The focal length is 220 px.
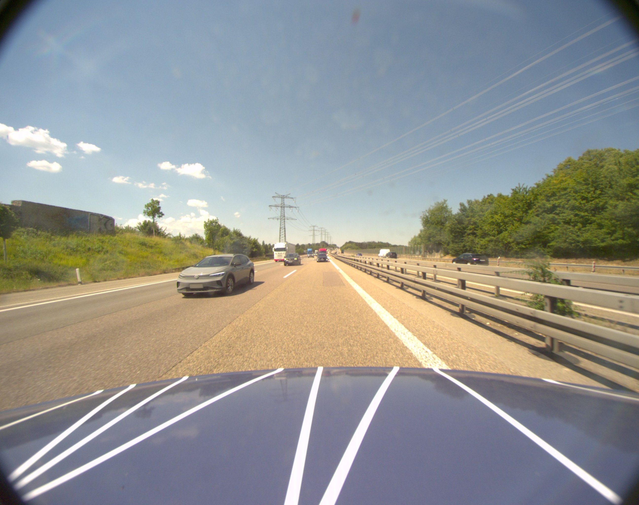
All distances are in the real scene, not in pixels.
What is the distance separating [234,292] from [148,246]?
25.5 m

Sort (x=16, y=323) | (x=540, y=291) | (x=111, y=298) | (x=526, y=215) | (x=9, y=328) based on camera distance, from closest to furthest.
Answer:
1. (x=540, y=291)
2. (x=9, y=328)
3. (x=16, y=323)
4. (x=111, y=298)
5. (x=526, y=215)

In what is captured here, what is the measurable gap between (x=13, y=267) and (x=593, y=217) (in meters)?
52.3

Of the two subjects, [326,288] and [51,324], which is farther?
[326,288]

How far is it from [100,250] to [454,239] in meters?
54.6

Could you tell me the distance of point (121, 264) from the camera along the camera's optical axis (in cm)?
2130

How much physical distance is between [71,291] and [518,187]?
53.2m

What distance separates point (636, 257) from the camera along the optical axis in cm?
2223

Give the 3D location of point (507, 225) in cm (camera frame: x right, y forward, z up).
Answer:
(2924, 3516, 458)

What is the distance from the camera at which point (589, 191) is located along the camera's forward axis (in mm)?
26227

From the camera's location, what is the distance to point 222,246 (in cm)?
5200

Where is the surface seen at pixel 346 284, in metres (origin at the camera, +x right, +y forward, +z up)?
(1.30, 11.32, -1.49)

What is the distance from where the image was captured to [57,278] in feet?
52.3

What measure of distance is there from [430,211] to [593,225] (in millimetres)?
32358

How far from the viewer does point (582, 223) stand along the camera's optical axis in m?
26.5

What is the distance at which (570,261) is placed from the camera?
2697cm

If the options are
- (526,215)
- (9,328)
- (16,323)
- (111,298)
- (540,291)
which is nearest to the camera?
(540,291)

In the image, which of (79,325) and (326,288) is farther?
(326,288)

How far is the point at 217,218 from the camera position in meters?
36.4

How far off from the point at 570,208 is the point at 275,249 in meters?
44.0

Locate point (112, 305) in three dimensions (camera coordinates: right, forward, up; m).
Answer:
(-7.50, 8.08, -1.81)

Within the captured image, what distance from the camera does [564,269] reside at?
85.8ft

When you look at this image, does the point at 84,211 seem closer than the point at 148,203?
Yes
